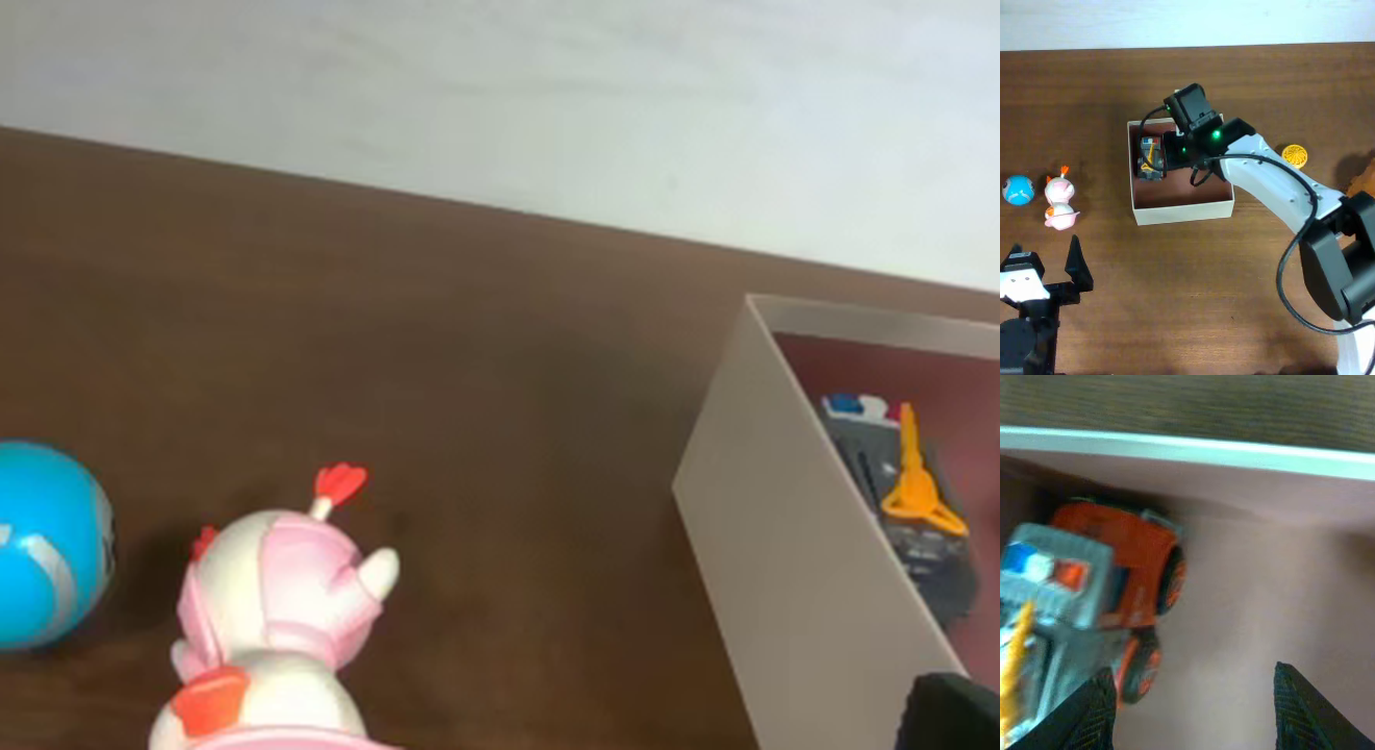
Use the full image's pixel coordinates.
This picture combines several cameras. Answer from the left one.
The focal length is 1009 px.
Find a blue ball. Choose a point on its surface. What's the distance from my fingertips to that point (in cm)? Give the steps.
Where the fingertips would meet: pixel (418, 733), depth ≈ 9.5 cm
Blue ball: pixel (4, 540), depth ≈ 26.4 cm
Ahead = object depth - fingertip depth = 26.4 - 9.5 = 16.9 cm
Right of the fingertips ≈ -11.0 cm
Down from the fingertips ≈ 0.9 cm
Total distance = sqrt(ahead^2 + right^2 + down^2) = sqrt(16.9^2 + (-11.0)^2 + 0.9^2) = 20.2 cm
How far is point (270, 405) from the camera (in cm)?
42.0
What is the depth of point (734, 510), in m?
0.35
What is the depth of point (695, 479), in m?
0.39
